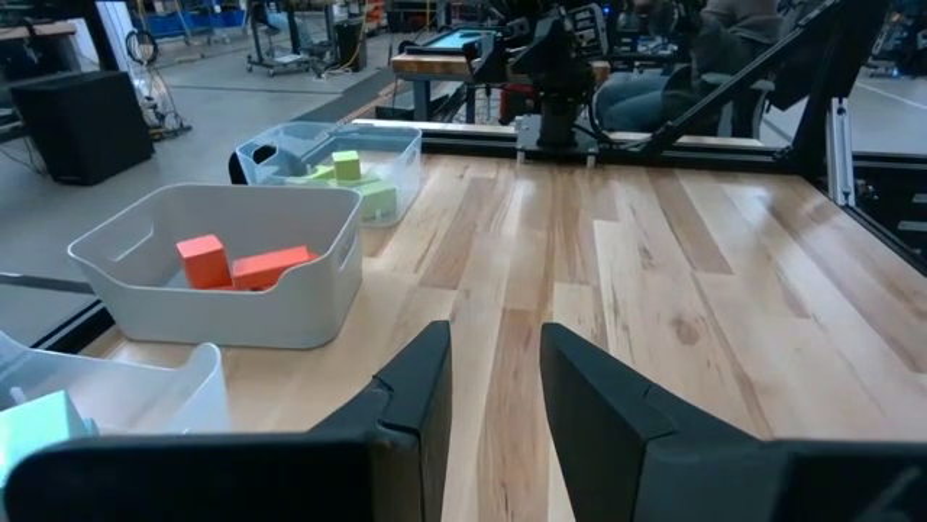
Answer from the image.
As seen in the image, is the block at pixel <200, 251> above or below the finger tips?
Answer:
above
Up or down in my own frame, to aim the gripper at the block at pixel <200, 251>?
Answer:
down
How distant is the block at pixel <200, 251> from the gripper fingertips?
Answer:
0.336 meters
